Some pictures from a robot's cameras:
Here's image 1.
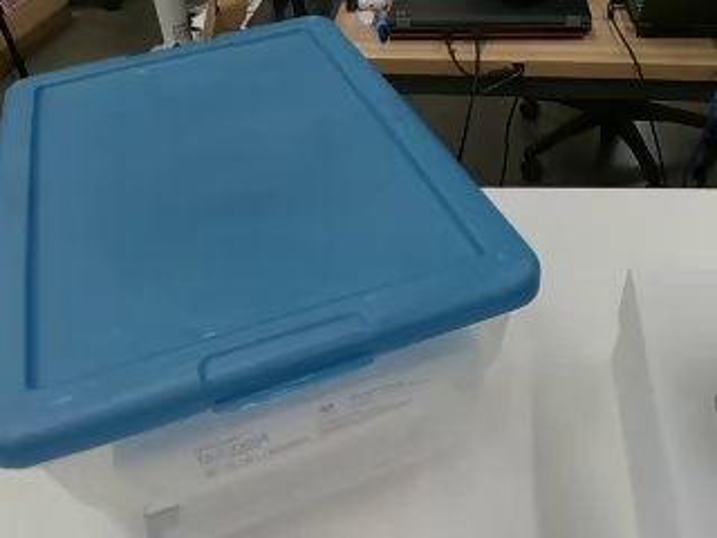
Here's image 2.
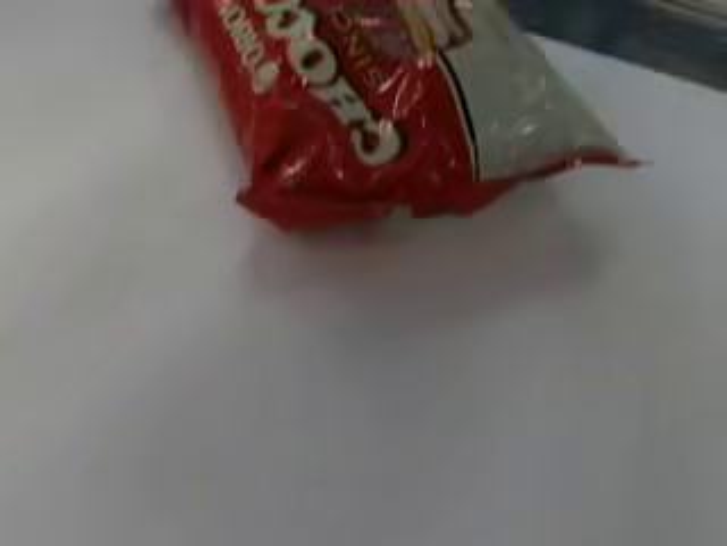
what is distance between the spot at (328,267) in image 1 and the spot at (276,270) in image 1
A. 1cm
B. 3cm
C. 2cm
B.
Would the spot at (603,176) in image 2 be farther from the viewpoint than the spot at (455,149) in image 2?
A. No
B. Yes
B.
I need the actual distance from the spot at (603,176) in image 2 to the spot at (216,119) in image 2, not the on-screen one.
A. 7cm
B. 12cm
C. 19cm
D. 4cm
C.
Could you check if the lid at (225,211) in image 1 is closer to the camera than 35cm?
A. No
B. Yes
A.
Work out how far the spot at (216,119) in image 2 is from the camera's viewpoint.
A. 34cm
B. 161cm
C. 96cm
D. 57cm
A.
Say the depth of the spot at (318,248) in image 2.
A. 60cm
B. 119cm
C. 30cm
C.
